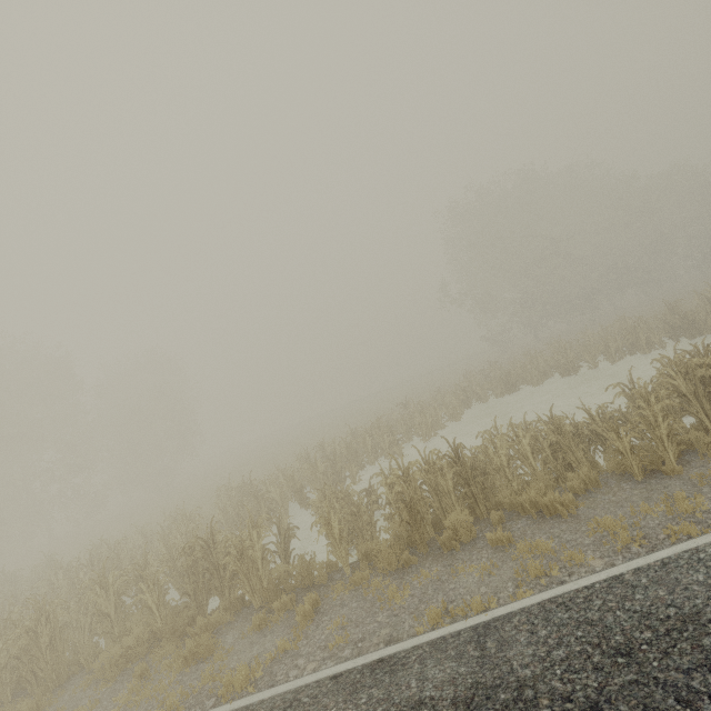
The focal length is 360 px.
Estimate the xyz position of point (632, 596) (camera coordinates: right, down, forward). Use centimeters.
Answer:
(343, 298, 440)

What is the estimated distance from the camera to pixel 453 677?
4250 millimetres

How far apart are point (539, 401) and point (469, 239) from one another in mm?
21178

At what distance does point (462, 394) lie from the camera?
69.4 feet

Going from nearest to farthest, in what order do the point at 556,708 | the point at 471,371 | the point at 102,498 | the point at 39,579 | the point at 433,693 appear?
1. the point at 556,708
2. the point at 433,693
3. the point at 39,579
4. the point at 471,371
5. the point at 102,498

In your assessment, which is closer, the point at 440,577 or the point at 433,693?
the point at 433,693

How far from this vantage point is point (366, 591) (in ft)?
22.5

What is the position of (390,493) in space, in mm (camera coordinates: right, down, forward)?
(874, 3456, 8883)

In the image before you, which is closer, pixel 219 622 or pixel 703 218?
pixel 219 622

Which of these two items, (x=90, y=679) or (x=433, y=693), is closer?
(x=433, y=693)

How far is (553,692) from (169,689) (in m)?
6.59

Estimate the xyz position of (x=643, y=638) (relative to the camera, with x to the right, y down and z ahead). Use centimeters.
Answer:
(310, 304, 382)

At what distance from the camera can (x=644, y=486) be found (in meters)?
6.82

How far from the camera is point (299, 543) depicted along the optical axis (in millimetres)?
11992

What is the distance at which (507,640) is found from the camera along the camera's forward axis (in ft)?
14.7

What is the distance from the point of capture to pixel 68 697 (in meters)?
7.45

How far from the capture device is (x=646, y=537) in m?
5.51

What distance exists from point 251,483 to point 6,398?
99.0 feet

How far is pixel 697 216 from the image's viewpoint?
109 feet

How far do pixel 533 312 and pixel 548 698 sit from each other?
33.1 m

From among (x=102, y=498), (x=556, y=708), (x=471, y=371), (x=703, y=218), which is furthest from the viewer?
(x=703, y=218)

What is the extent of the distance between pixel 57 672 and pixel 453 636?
926 cm
